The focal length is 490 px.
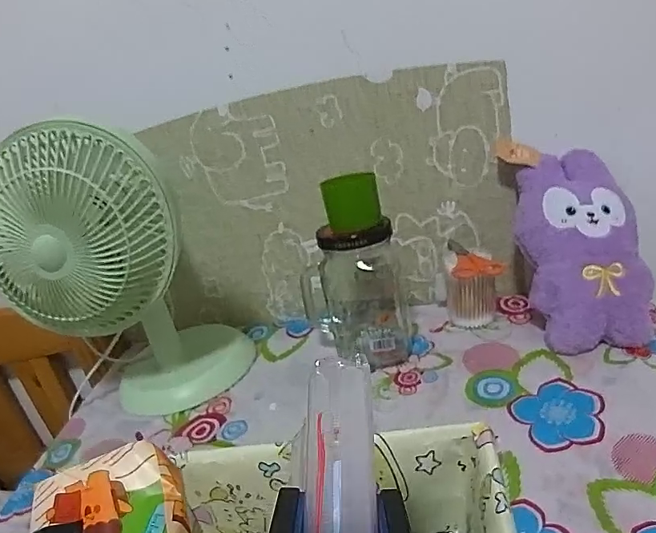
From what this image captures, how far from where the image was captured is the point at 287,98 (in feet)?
1.776

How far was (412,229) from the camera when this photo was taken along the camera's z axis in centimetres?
57.7

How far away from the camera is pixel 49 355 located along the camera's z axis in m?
0.682

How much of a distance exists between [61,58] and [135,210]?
1.114 ft

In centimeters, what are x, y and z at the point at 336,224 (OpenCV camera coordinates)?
(0.7, -3.9, 45.0)

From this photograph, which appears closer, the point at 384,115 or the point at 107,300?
the point at 107,300

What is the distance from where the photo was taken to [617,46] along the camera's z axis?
45.8 cm

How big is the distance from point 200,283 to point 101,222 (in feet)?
0.875

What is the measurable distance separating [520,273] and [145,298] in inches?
16.72

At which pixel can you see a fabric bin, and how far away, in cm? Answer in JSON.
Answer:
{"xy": [482, 473], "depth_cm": 20.5}

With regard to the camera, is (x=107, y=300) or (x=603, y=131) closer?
(x=107, y=300)

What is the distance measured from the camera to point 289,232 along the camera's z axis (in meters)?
0.598

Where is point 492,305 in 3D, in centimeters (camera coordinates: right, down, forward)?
(17.7, 3.8, 51.4)

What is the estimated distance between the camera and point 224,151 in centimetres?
57.2

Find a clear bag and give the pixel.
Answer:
(342,473)

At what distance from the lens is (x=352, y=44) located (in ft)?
1.673

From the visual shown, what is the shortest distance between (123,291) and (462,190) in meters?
0.376

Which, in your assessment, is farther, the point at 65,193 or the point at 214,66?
the point at 214,66

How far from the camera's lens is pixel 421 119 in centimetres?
53.1
